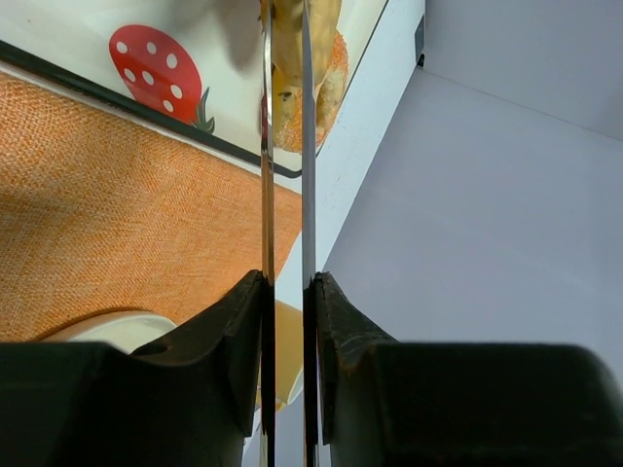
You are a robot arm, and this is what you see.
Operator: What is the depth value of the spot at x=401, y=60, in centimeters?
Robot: Close to 58.5cm.
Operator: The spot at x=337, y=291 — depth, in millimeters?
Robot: Around 121mm.
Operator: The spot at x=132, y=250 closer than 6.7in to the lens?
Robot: Nope
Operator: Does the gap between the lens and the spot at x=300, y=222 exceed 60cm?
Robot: Nope
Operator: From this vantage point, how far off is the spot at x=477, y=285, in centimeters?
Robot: Maybe 73.2cm.
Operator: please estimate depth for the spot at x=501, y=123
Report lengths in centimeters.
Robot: Roughly 72.0cm.
